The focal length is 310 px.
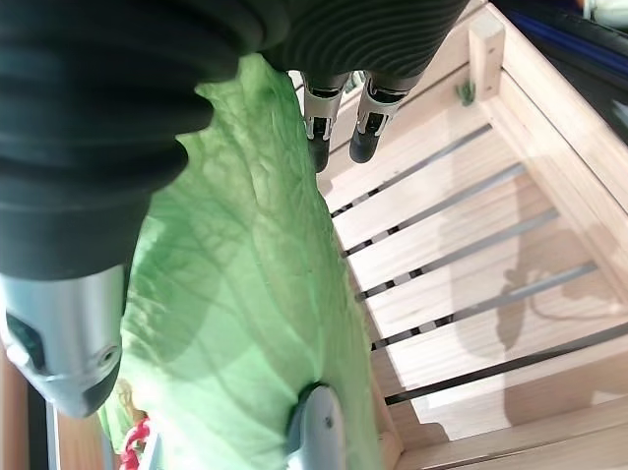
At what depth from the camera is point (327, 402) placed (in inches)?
4.46

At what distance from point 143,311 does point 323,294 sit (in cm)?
5.9

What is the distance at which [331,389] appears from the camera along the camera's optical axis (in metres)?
0.116

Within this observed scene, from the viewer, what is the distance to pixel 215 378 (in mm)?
101

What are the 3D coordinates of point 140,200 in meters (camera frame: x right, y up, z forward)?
(-0.034, 0.007, 0.060)

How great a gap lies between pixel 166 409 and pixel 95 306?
0.192ft

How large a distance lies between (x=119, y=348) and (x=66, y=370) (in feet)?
0.042

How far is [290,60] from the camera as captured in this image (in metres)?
0.093

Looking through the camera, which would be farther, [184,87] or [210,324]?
[210,324]

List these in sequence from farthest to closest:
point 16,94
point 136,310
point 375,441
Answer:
point 375,441 > point 136,310 > point 16,94

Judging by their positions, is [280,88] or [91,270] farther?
[280,88]

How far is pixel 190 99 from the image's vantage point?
0.202ft

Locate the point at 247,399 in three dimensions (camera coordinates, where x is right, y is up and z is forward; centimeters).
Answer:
(-2.3, -5.7, 10.5)

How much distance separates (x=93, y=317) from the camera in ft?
0.214

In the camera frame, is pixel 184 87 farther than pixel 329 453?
No

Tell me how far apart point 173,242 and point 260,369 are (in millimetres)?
51

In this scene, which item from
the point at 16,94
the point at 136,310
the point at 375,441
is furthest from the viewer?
the point at 375,441

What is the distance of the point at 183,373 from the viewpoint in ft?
0.322

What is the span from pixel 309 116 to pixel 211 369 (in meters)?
0.127

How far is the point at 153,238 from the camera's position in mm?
89

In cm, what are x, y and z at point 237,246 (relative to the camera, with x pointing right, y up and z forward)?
(-2.3, -0.3, 9.5)

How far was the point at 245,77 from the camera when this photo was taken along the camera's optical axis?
92 mm

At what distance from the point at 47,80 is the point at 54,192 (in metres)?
0.017
